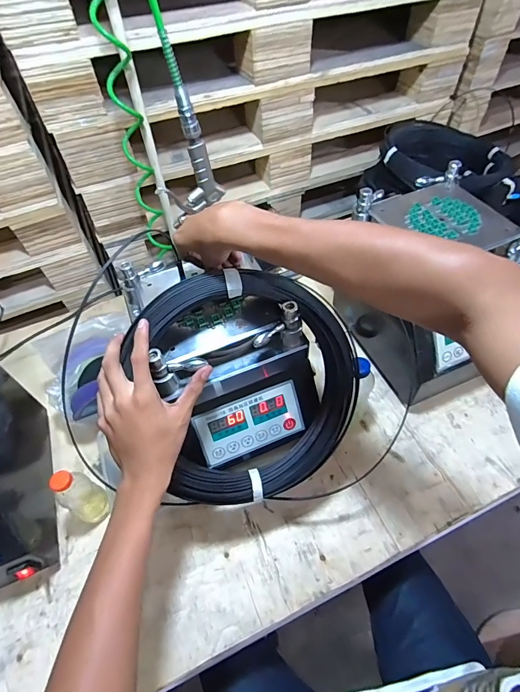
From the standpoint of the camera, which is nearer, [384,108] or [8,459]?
[8,459]

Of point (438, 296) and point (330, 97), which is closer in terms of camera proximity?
point (438, 296)

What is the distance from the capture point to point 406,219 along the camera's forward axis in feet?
1.923

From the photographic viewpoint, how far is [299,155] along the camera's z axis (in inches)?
36.94

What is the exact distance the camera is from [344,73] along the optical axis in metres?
0.861

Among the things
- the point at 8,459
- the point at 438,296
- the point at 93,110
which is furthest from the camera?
the point at 93,110

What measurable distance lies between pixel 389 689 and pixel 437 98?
1305mm

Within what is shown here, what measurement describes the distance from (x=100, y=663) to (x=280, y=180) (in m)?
0.999

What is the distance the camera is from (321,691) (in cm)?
100.1

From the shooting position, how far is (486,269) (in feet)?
0.846

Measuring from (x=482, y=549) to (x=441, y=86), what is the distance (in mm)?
1335

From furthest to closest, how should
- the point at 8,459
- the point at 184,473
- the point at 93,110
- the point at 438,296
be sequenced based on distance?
the point at 93,110 > the point at 8,459 > the point at 184,473 > the point at 438,296

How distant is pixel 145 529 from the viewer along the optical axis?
0.377 m

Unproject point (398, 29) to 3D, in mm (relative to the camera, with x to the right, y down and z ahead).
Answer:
(350, -804, 941)

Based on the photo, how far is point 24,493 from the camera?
64.9cm

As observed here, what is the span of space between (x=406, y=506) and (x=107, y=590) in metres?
0.454

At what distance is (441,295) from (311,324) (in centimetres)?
22.6

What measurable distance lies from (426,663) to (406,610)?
0.245 ft

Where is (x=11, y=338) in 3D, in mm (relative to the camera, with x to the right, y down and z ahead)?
(-580, -18, 864)

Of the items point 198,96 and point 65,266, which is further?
point 65,266

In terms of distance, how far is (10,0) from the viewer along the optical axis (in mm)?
579

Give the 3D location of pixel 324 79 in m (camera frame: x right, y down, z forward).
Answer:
(0.150, -0.620, 0.862)

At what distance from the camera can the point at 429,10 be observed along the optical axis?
88.1 cm
